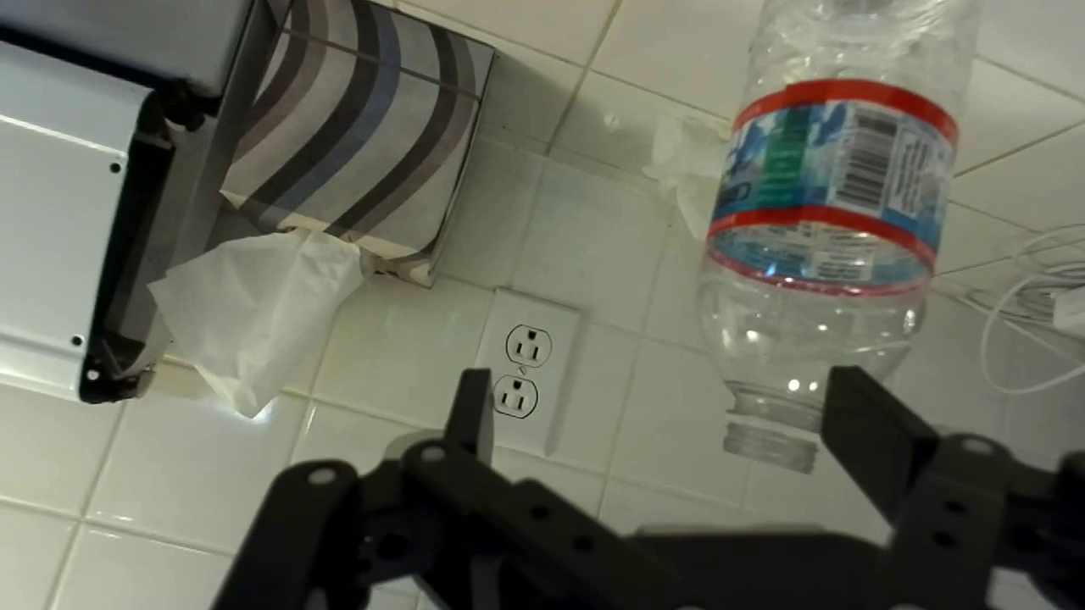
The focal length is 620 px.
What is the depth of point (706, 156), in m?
0.368
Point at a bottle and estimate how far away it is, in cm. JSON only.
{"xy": [837, 170], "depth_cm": 15.9}
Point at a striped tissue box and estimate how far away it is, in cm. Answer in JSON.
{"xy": [356, 142], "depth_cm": 34.5}
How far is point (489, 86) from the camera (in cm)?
40.6
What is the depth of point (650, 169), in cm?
38.8
